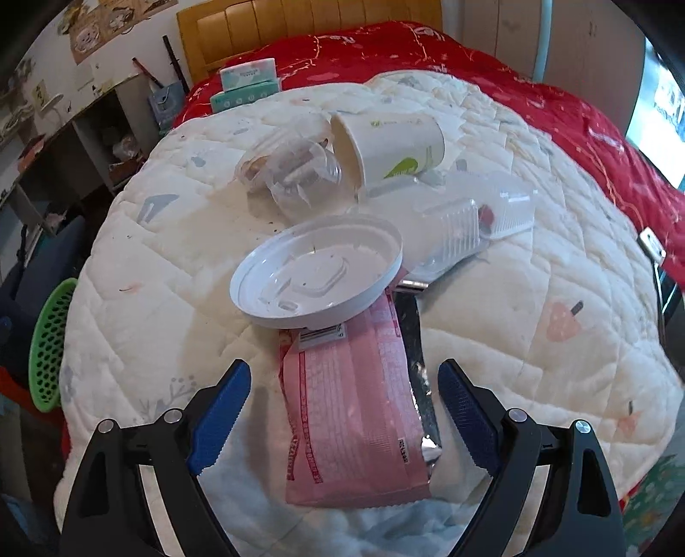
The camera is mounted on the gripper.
[request] Find a white plastic lid and give the pixel. Format: JSON
[reply] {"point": [317, 279]}
[request] Which is the far one, point (x=268, y=265) or the pink wrapper? Format: JSON
[reply] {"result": "point (x=268, y=265)"}
[request] Tell me the distance between the camera and the tipped paper cup. Give it in centimetres. Format: JSON
[reply] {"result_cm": 17.5}
[request] Depth to point (x=449, y=112), please. Give it in centimetres. Format: JSON
[reply] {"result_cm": 35.3}
